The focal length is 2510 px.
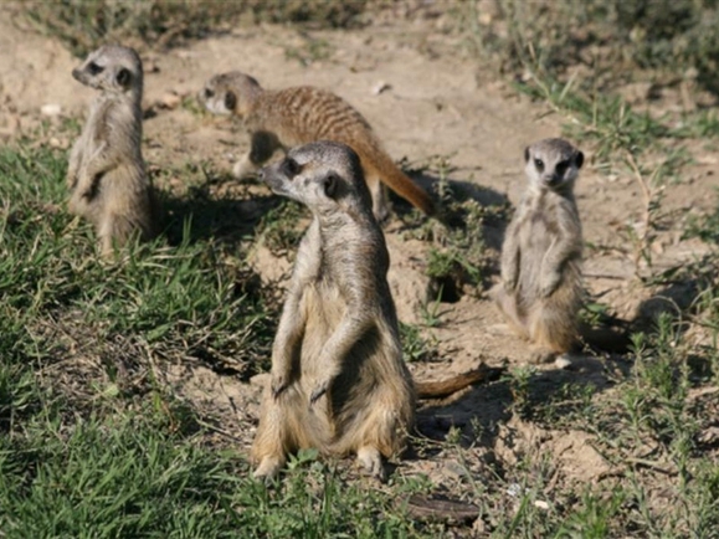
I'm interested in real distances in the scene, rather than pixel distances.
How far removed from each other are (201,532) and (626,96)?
8551 mm

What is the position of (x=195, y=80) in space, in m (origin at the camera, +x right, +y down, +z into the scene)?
(-0.95, -1.10, 14.59)

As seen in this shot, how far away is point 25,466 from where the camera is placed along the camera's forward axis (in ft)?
26.1

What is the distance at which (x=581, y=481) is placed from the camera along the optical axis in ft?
28.4

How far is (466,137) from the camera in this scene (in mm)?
14079

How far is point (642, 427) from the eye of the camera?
9.00 meters

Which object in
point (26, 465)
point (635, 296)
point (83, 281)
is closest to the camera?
point (26, 465)

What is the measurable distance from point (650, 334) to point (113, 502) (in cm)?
406

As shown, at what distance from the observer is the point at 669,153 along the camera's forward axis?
46.1 ft

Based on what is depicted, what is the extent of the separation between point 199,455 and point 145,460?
201 mm

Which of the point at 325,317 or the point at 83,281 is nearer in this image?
the point at 325,317

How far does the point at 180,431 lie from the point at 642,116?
22.7 ft

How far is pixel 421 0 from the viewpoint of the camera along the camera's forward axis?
17.2 meters

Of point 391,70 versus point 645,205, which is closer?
point 645,205

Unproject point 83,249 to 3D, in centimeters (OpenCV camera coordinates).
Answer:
(-116, -9, 1053)

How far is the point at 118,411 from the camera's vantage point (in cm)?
871

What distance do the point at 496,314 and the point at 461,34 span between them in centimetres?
483

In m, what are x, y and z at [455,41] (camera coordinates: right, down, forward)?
(0.62, -1.47, 16.22)

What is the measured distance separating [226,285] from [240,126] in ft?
12.3

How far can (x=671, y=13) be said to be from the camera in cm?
1624

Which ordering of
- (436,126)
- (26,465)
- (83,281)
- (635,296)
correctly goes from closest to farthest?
(26,465) → (83,281) → (635,296) → (436,126)

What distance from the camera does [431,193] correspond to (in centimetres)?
1276

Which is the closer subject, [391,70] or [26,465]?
[26,465]
